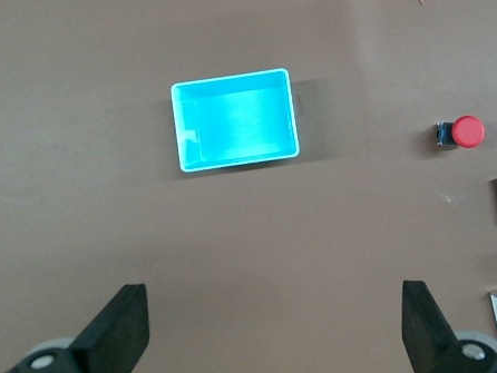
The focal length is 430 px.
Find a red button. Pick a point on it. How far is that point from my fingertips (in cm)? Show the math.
Where the fingertips would meet: pixel (277, 292), depth ≈ 16.4 cm
Red button: pixel (468, 129), depth ≈ 51.0 cm
Ahead = object depth - fingertip depth = 51.0 - 16.4 = 34.6 cm
Right of the fingertips ≈ 20.4 cm
Down from the fingertips ≈ -6.2 cm
Straight-line distance = √(ahead² + right² + down²) = √(34.6² + 20.4² + (-6.2)²) = 40.6 cm
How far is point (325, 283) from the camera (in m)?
0.575
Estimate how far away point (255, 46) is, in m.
0.598
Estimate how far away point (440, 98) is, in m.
0.591
